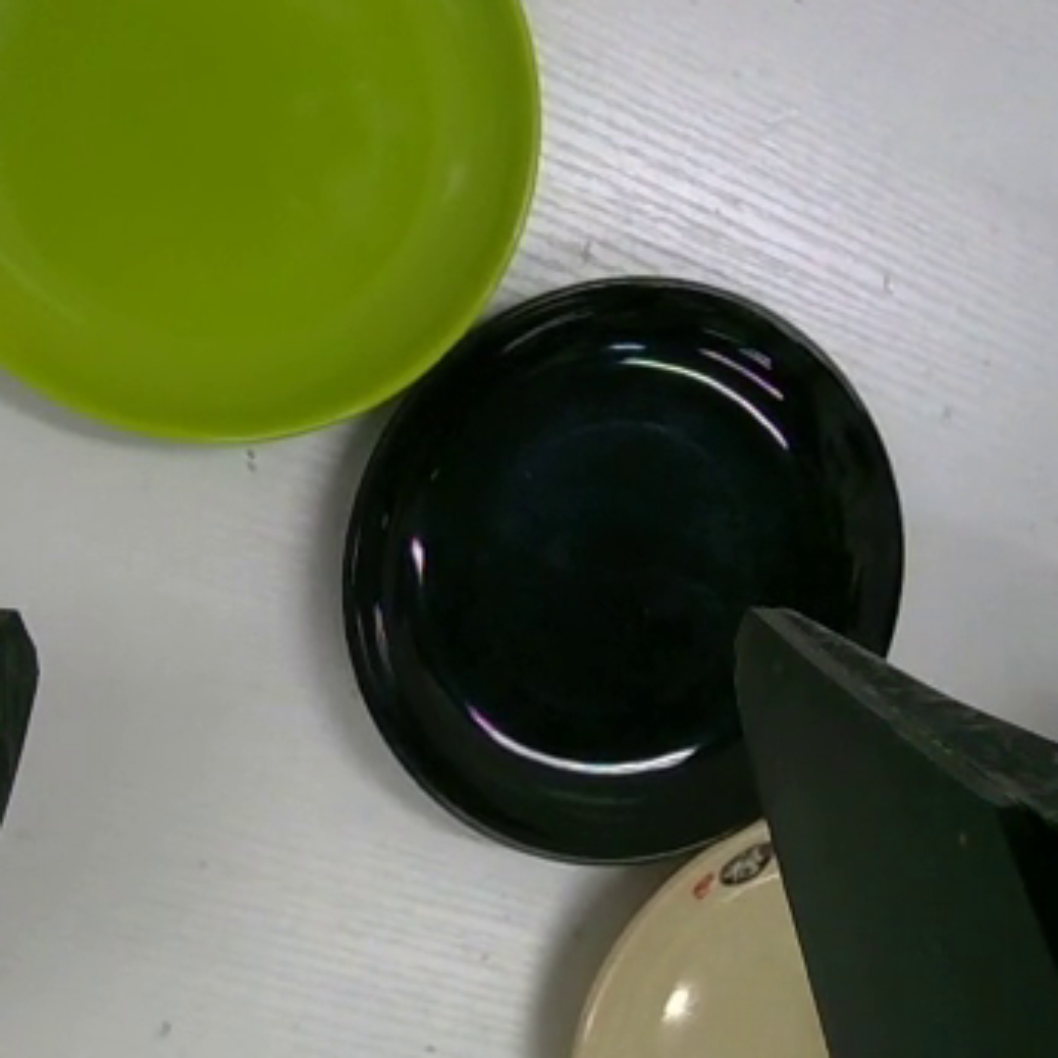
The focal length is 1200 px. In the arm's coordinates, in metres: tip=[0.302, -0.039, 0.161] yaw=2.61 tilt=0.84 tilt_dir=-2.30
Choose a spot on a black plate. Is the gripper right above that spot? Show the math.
Black plate: at (637, 463)
Where the gripper would land: (269, 530)
Offset right in the image ≈ 0.094 m
Offset up in the image ≈ 0.015 m
Image right, in the arm's axes = (cos(yaw), sin(yaw)) = (cos(2.61), sin(2.61)) = (-0.862, 0.507)
Image up, in the arm's axes = (-sin(yaw), cos(yaw)) = (-0.507, -0.862)
Move = offset right * image right + offset up * image up = 0.094 * (-0.862, 0.507) + 0.015 * (-0.507, -0.862) = (-0.089, 0.035) m
New position = tip + move = (0.302, -0.039) + (-0.089, 0.035) = (0.213, -0.004) m
Distance to move = sqrt((-0.089)^2 + 0.035^2) = 0.096 m
Lined up (within 0.02 m)? 0.096 >= 0.02, so no
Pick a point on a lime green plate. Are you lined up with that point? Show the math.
Lime green plate: at (203, 81)
Where the gripper would land: (269, 530)
Offset right in the image ≈ -0.014 m
Offset up in the image ≈ 0.105 m
Image right, in the arm's axes = (cos(yaw), sin(yaw)) = (cos(2.61), sin(2.61)) = (-0.862, 0.507)
Image up, in the arm's axes = (-sin(yaw), cos(yaw)) = (-0.507, -0.862)
Move = offset right * image right + offset up * image up = -0.014 * (-0.862, 0.507) + 0.105 * (-0.507, -0.862) = (-0.041, -0.098) m
New position = tip + move = (0.302, -0.039) + (-0.041, -0.098) = (0.261, -0.137) m
Distance to move = sqrt((-0.041)^2 + (-0.098)^2) = 0.106 m
Lined up (within 0.02 m)? 0.106 >= 0.02, so no
